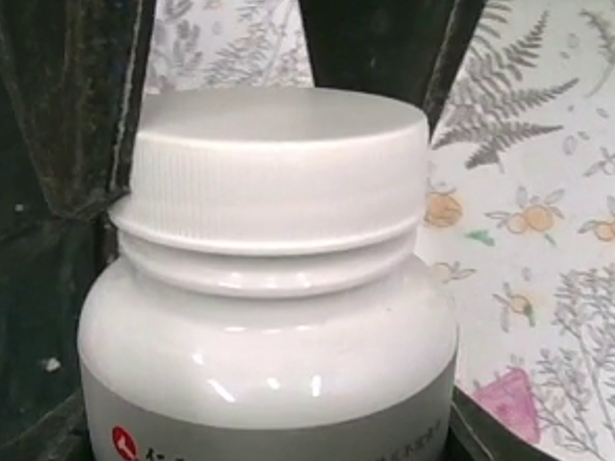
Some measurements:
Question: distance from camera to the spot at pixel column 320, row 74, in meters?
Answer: Looks like 0.13 meters.

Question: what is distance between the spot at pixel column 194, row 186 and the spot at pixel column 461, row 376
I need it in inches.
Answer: Roughly 11 inches in a straight line.

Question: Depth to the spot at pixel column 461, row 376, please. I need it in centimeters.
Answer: Maybe 35 centimeters.

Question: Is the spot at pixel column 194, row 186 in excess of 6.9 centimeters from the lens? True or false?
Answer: True.

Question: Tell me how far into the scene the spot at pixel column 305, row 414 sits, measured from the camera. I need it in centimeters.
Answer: About 9 centimeters.

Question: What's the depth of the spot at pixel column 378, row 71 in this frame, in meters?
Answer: Maybe 0.12 meters.

